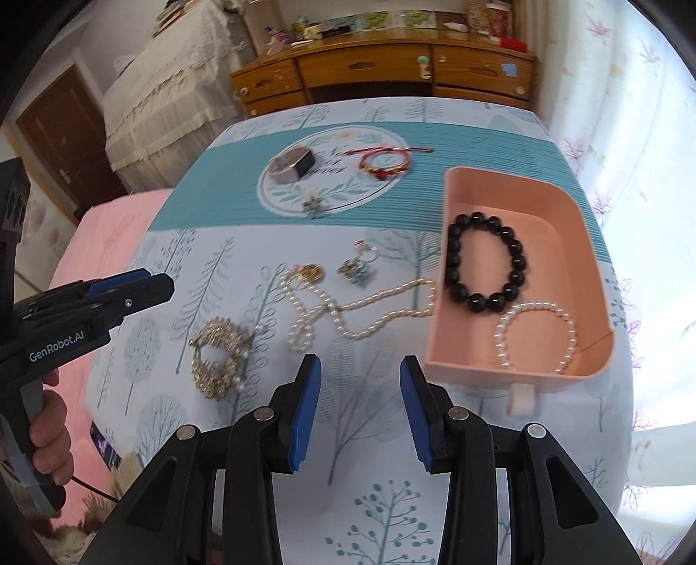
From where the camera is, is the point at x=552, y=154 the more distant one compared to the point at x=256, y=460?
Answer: yes
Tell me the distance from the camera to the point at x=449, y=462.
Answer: 64 millimeters
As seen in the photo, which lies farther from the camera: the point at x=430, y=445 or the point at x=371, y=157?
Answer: the point at x=371, y=157
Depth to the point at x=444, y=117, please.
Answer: 337 millimeters
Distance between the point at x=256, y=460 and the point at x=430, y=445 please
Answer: 49 millimeters
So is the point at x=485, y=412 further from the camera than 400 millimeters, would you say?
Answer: no
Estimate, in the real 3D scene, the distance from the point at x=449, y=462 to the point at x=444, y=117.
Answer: 448 millimeters
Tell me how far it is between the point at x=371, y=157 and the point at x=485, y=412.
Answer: 307 millimeters
